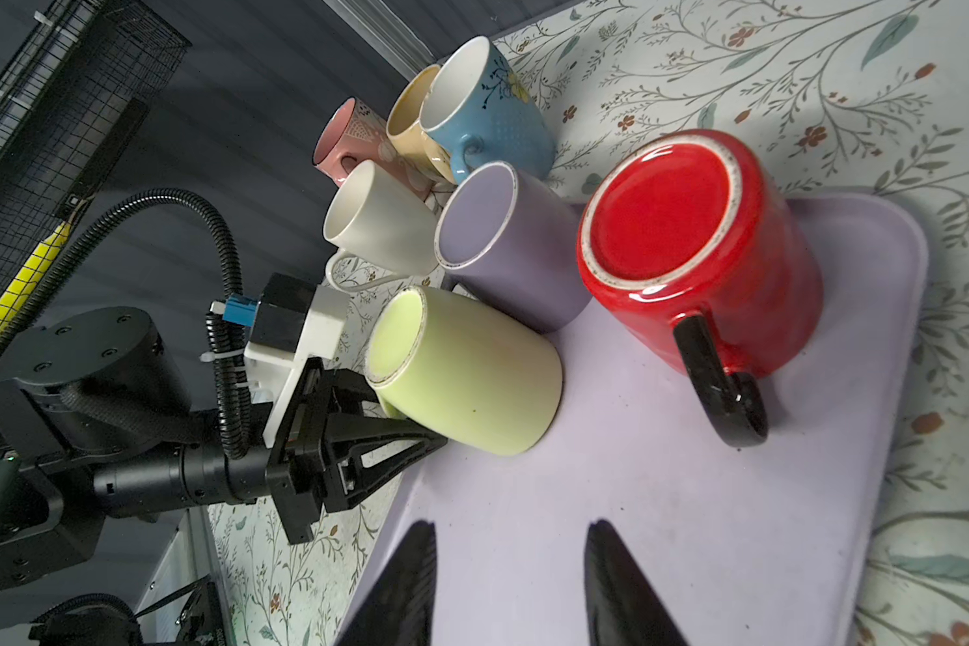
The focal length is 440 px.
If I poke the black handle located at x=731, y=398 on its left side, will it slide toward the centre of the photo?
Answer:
no
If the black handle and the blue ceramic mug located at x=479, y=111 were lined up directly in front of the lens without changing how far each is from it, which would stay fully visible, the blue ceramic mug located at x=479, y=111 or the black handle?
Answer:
the black handle
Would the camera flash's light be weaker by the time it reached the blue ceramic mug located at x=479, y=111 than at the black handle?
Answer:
yes
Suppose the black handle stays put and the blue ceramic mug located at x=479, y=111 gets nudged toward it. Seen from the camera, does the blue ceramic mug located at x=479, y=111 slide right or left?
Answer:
right
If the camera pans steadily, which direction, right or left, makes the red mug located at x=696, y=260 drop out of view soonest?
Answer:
left
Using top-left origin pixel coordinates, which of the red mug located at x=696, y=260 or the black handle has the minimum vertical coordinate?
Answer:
the red mug
